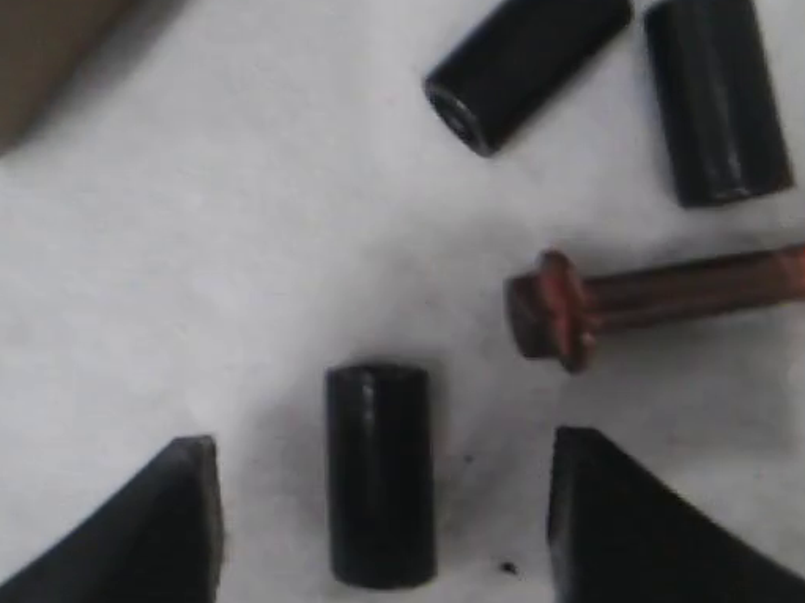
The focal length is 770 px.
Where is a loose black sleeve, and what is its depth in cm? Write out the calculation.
Position in the image: (382, 474)
Edges: (376, 362), (383, 589)
Span in pixels = √((383 − 376)² + (589 − 362)²) = 227 px
Real span ≈ 3.8 cm
Depth = focal length × real span ÷ span in pixels = 770 × 3.8 ÷ 227 = 12.9 cm
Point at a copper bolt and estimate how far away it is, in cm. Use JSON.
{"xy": [690, 290], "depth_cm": 13.8}
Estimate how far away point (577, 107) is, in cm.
15.1
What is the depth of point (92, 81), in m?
0.151
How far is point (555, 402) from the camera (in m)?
0.146
